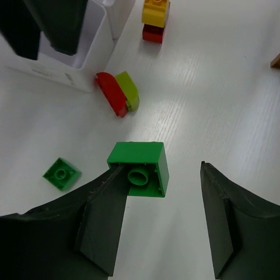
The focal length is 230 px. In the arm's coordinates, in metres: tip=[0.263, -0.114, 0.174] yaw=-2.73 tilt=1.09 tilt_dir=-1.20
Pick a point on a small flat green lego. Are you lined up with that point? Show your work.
Small flat green lego: pixel (62, 172)
Spot straight below the gripper: (164, 168)
Error right in the picture ≈ -0.130 m
Error up in the picture ≈ 0.011 m
Picture right, in the arm's axes = (cos(yaw), sin(yaw)) = (cos(-2.73), sin(-2.73)) = (-0.916, -0.400)
Picture up, in the arm's axes = (-sin(yaw), cos(yaw)) = (0.400, -0.916)
Move = error right × picture right + error up × picture up = -0.130 × (-0.916, -0.400) + 0.011 × (0.400, -0.916) = (0.123, 0.042) m
Goal = tip + move = (0.263, -0.114) + (0.123, 0.042) = (0.386, -0.072) m
Length of the move = √(0.123² + 0.042²) = 0.130 m
Lined up (within 0.02 m)? 0.130 ≥ 0.02, so no
